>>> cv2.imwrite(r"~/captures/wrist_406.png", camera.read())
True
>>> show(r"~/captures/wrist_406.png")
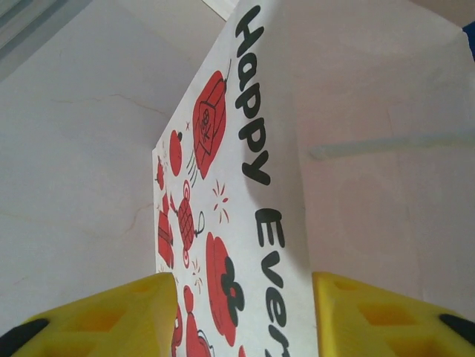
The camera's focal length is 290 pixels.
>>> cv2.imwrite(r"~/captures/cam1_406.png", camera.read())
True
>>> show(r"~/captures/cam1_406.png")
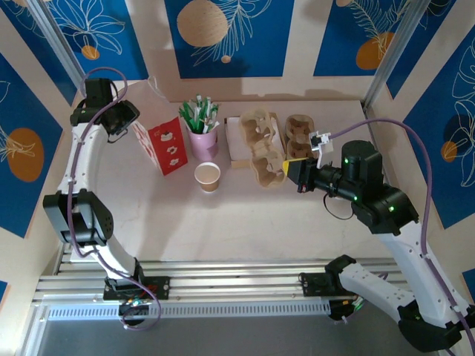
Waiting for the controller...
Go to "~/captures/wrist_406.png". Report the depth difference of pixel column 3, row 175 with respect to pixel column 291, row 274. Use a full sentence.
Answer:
The depth of pixel column 3, row 175 minus the depth of pixel column 291, row 274 comes out to 18.6 cm.
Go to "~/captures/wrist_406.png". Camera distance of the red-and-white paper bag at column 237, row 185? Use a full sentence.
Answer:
Judging by eye, the red-and-white paper bag at column 237, row 185 is 11.9 cm from the camera.
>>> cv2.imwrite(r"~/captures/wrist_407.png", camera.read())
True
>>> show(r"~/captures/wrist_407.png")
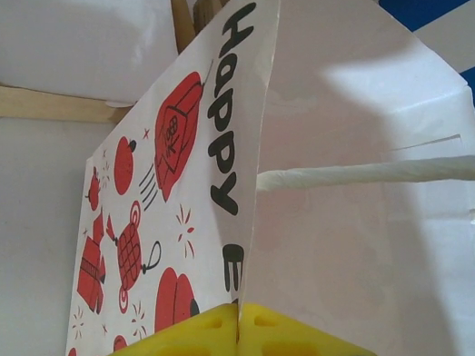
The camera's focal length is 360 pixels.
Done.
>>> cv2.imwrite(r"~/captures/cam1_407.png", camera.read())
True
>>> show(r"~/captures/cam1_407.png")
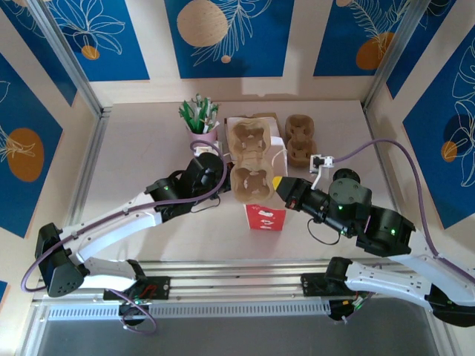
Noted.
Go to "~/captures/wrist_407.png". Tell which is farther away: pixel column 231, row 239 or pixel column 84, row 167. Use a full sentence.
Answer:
In terms of distance to the camera, between pixel column 231, row 239 and pixel column 84, row 167 the larger belongs to pixel column 84, row 167.
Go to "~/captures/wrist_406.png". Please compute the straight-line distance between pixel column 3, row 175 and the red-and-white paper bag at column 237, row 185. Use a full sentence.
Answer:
The 3D distance between pixel column 3, row 175 and the red-and-white paper bag at column 237, row 185 comes to 26.7 cm.
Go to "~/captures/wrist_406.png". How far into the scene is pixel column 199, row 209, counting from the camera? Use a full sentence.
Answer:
The image puts pixel column 199, row 209 at a depth of 17.8 cm.
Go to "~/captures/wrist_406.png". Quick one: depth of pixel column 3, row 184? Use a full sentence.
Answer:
Pixel column 3, row 184 sits 26.9 cm from the camera.
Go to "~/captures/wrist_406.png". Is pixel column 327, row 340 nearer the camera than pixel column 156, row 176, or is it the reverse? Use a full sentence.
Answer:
Between pixel column 327, row 340 and pixel column 156, row 176, the one closer to the camera is pixel column 327, row 340.
